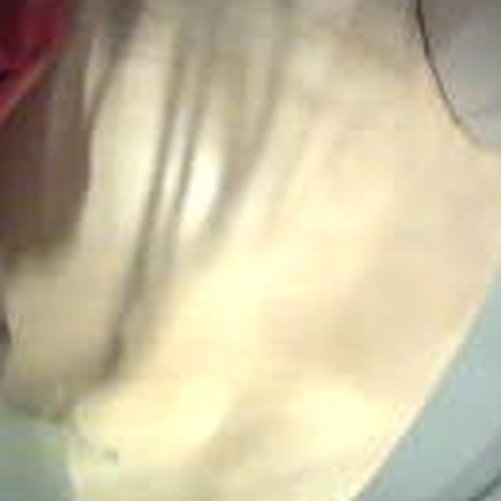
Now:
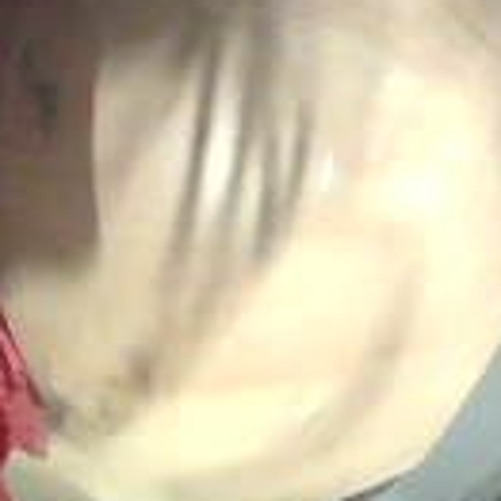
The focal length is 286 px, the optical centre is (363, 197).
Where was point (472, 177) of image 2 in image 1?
[347, 413]
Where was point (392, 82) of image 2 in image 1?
[284, 412]
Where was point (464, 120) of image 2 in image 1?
[338, 400]
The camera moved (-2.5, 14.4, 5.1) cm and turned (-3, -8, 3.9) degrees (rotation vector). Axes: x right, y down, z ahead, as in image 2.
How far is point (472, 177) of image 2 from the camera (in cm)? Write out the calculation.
Match in image 1: (347, 413)
Lens distortion: too large to triangulate
Estimated depth: about 11.8 cm
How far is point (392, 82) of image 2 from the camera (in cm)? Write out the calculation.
Match in image 1: (284, 412)
Lens distortion: too large to triangulate
Estimated depth: about 8.5 cm
